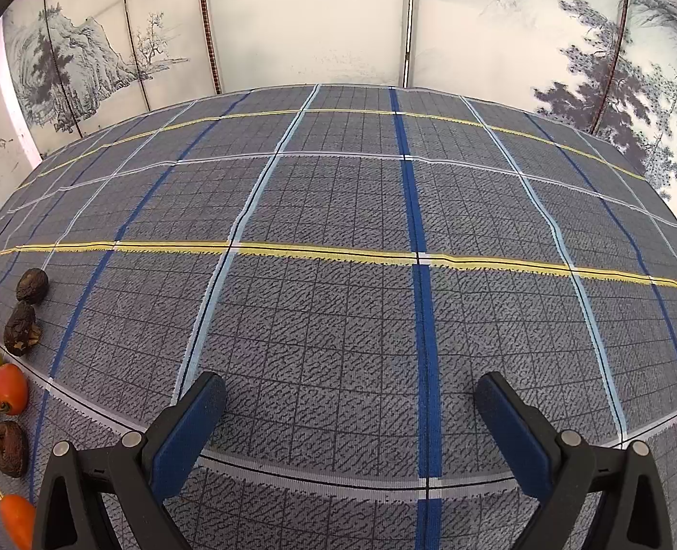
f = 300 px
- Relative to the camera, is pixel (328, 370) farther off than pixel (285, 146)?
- no
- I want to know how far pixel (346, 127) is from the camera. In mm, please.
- 260 millimetres
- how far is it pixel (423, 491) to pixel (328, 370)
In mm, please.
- 61 millimetres
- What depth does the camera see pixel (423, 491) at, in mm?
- 82 millimetres
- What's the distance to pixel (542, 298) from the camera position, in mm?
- 132 millimetres
